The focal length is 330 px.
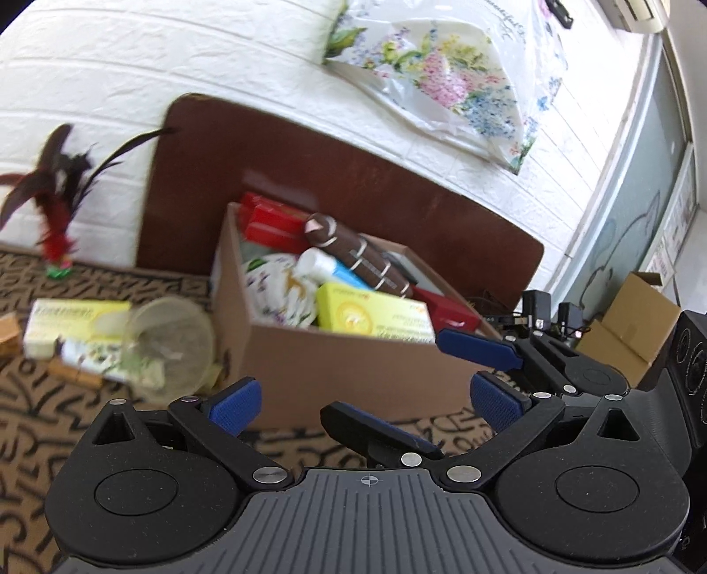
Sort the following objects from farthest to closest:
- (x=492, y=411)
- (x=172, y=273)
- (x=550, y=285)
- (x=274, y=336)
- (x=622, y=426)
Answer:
(x=550, y=285) → (x=172, y=273) → (x=274, y=336) → (x=492, y=411) → (x=622, y=426)

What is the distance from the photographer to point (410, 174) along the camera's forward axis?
0.510m

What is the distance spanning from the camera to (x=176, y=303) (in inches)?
9.21

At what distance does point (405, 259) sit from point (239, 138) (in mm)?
324

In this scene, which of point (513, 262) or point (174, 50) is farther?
point (513, 262)

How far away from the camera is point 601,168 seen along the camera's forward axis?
78.8 centimetres

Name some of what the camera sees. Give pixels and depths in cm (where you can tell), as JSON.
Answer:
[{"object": "pale yellow carton", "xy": [74, 326]}, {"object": "brown banded roll", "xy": [358, 261], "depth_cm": 33.4}, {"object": "patterned mat", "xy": [37, 419]}, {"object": "white-and-blue tube", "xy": [327, 269], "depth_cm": 30.8}]

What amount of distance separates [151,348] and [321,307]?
0.153 meters

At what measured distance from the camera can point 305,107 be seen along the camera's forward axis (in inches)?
16.01

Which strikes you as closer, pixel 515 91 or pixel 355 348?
pixel 355 348

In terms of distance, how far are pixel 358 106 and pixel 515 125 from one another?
11.11 inches

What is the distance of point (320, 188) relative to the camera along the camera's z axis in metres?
0.464

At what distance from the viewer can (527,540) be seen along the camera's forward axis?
0.040 m

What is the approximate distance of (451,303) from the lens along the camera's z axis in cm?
40.8

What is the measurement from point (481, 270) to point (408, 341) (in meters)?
0.490

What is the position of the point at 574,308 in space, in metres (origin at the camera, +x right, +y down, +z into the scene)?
(0.487, 0.021, 0.665)

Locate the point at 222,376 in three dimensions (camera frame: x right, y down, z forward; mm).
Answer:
(-130, 69, 272)

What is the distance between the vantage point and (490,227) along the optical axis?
0.647 m
